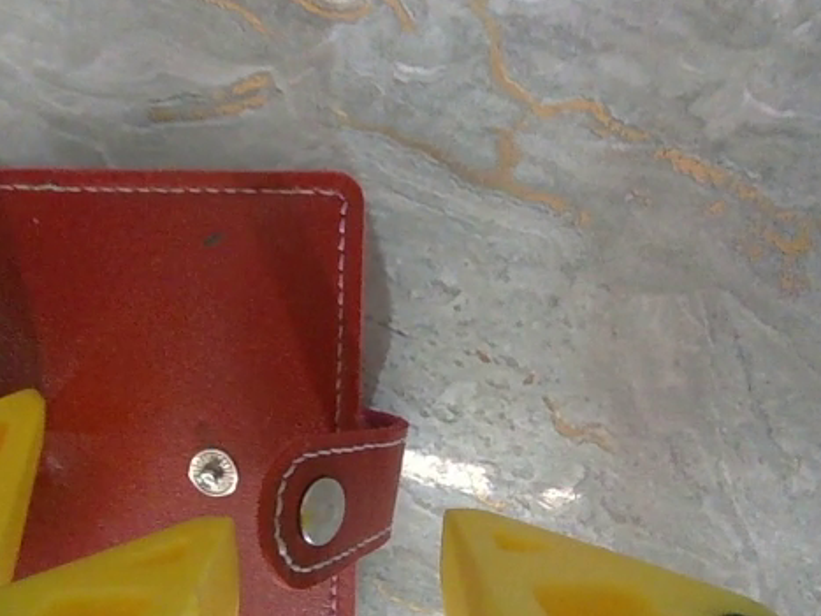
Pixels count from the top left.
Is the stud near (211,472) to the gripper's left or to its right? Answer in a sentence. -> With the gripper as reference, the stud near (211,472) sits to the left.
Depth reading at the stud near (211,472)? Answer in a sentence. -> The stud near (211,472) sits 12.0 cm from the camera.
